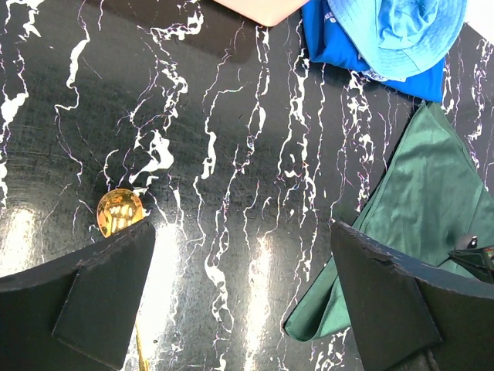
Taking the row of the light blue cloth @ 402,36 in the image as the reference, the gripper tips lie below it.
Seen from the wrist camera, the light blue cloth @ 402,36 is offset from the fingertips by 22.7 cm to the right.
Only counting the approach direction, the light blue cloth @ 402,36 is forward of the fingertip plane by 37.4 cm.
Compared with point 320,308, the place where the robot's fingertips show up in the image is higher.
